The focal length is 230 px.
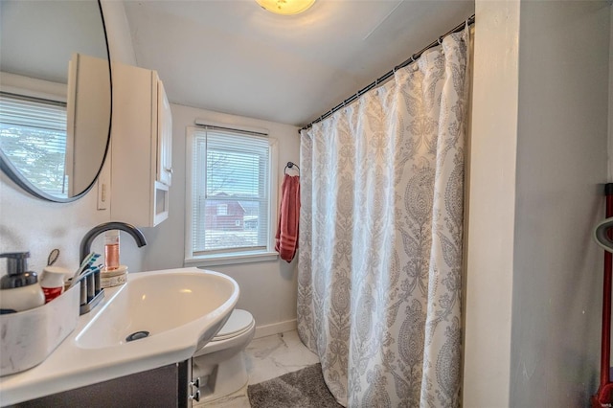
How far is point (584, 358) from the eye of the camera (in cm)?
85

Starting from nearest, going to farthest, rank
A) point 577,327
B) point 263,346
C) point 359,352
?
point 577,327 < point 359,352 < point 263,346

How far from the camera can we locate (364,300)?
1242 millimetres

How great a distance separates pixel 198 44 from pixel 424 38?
1.23 m

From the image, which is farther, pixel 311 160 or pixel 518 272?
pixel 311 160

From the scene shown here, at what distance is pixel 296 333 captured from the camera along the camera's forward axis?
7.04 feet

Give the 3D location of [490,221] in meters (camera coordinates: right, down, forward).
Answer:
(0.56, 0.05, 0.69)

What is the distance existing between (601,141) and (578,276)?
539 millimetres

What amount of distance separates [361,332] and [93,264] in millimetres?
1225

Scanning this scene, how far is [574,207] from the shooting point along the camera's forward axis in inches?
31.6

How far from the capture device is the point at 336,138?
5.20 feet

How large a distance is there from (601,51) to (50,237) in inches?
77.7

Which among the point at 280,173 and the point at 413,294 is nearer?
the point at 413,294

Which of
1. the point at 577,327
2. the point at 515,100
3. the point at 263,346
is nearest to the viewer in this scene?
the point at 515,100

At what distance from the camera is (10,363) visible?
0.37 meters

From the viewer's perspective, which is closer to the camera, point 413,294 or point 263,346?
point 413,294

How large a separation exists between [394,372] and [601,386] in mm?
704

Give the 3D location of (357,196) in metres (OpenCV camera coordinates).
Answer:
(0.31, -0.04, 1.38)

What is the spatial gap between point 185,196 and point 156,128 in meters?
0.90

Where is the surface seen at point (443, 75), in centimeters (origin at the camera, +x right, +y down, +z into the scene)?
(57, -54, 94)

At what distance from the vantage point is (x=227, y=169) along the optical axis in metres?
2.04

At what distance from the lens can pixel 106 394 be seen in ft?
1.44

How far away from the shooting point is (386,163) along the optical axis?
117 centimetres
